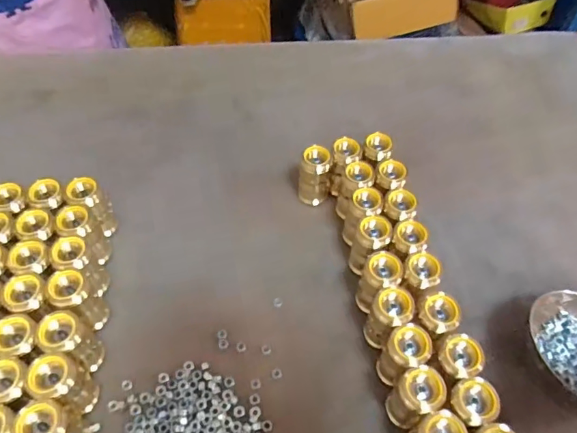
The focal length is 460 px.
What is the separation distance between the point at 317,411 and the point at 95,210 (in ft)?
0.866

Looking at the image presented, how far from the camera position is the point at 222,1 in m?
1.117

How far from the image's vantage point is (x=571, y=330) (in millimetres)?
385

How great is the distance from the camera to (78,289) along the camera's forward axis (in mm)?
366

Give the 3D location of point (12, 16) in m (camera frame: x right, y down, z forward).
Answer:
(-0.348, -0.253, 0.589)

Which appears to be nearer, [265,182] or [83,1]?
[265,182]

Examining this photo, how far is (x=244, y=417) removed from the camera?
359mm

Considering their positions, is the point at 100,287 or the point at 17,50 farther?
the point at 17,50

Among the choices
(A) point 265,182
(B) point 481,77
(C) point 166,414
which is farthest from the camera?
(B) point 481,77

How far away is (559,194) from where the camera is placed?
0.490 metres

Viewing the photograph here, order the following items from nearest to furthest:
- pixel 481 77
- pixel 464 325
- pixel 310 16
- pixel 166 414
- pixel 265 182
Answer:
pixel 166 414 < pixel 464 325 < pixel 265 182 < pixel 481 77 < pixel 310 16

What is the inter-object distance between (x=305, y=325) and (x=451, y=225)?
0.178 m

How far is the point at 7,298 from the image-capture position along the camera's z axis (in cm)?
35.8

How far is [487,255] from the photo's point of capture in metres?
0.450

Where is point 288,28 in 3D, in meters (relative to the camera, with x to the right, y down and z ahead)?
(0.001, -0.549, 1.341)

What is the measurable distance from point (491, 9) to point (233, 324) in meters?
1.377

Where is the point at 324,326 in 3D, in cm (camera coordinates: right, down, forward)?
(3.1, 9.6, 40.3)

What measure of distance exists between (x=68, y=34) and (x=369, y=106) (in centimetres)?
43.2

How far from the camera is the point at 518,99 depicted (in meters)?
0.566

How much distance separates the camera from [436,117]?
536 mm

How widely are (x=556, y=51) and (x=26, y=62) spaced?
714 mm

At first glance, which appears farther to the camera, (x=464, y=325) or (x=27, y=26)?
(x=27, y=26)

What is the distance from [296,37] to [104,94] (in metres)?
0.889
